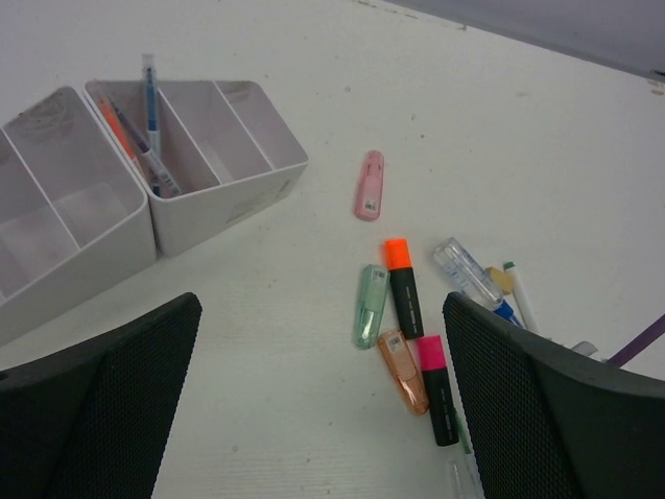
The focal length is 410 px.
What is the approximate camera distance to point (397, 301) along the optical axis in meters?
0.420

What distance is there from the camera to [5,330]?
0.938 ft

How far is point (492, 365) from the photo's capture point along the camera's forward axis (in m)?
0.111

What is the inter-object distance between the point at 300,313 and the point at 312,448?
121mm

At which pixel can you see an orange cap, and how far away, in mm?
[398,254], 428 mm

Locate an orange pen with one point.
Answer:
[115,129]

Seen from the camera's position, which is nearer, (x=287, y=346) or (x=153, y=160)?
(x=153, y=160)

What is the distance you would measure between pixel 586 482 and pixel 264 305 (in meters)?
0.333

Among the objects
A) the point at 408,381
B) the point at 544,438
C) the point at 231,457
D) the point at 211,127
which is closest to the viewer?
the point at 544,438

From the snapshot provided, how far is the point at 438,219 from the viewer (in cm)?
47.6

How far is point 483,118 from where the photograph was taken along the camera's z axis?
1.800 feet

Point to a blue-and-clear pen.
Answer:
(151, 103)

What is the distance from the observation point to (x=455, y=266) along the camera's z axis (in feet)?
1.437

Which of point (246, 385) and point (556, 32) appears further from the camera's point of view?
point (556, 32)

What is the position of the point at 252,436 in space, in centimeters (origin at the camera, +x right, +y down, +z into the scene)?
(-6.9, 16.2, 34.9)

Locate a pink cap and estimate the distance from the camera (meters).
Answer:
[431,352], 0.406 meters

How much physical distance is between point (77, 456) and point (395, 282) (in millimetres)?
359

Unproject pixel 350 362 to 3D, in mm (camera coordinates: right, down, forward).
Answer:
(17, 110, 394)

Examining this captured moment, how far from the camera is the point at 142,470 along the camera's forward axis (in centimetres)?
10.7

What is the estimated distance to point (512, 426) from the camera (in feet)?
0.324

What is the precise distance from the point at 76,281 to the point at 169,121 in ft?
0.430
